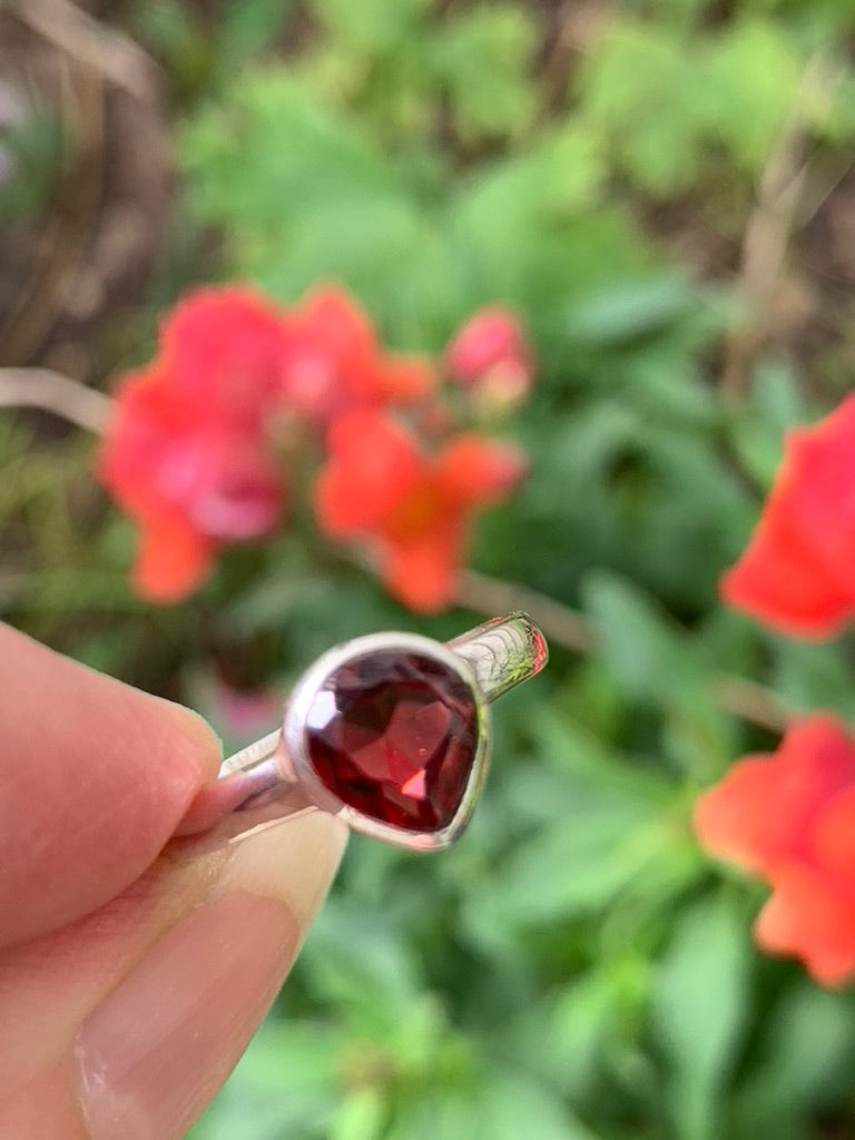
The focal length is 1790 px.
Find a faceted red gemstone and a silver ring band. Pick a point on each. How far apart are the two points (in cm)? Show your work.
Faceted red gemstone: at (394, 739), depth ≈ 7.7 cm
Silver ring band: at (293, 774), depth ≈ 7.8 cm
Difference across the image ≈ 0.5 cm
Depth difference = 7.8 - 7.7 = 0.1 cm
Distance = sqrt(difference across the image^2 + depth difference^2) = sqrt(0.5^2 + 0.1^2) = 0.5 cm
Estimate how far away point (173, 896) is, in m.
0.098
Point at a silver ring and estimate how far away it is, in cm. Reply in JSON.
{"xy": [379, 740], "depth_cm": 7.7}
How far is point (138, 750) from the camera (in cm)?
9.2
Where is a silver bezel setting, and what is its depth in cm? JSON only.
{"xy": [328, 797], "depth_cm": 7.7}
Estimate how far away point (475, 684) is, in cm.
7.8
